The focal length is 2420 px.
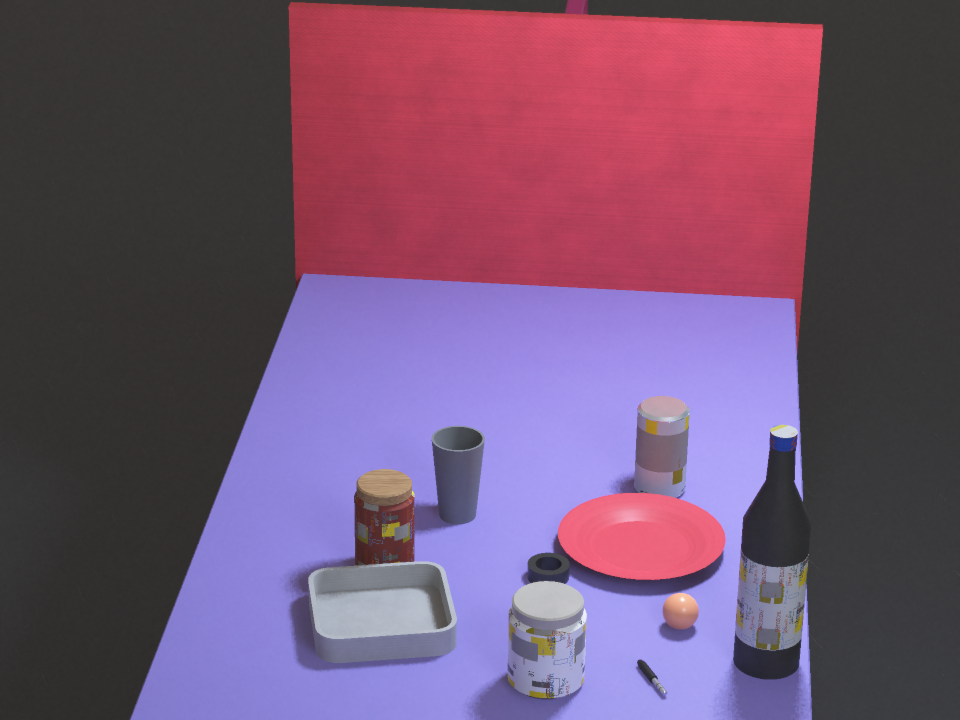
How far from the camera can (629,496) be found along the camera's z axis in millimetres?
3075

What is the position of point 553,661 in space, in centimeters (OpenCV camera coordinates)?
(8.1, 33.4, 267.8)

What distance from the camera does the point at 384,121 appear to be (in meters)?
3.578

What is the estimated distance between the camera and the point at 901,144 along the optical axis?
19.447ft

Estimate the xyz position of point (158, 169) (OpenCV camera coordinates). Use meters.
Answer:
(-0.763, -0.452, 5.734)

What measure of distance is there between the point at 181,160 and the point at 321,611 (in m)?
3.075

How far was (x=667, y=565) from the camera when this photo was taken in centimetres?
295.5

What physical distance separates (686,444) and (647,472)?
0.061 m

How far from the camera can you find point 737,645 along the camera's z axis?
108.54 inches

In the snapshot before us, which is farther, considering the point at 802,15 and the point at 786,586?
the point at 802,15

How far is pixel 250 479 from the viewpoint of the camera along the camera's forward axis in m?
3.140

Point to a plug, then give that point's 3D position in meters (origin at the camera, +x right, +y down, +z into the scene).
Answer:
[651,676], at (0.194, 0.358, 2.734)

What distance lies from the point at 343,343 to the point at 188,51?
10.279 feet

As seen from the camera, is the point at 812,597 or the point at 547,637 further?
the point at 812,597

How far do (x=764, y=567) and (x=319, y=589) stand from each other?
1.804 feet

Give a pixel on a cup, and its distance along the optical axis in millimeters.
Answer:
(457, 472), 3002 millimeters

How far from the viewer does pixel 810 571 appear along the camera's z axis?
4.167 metres

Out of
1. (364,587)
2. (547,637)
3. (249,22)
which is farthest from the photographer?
(249,22)

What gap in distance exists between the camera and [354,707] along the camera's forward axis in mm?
2690
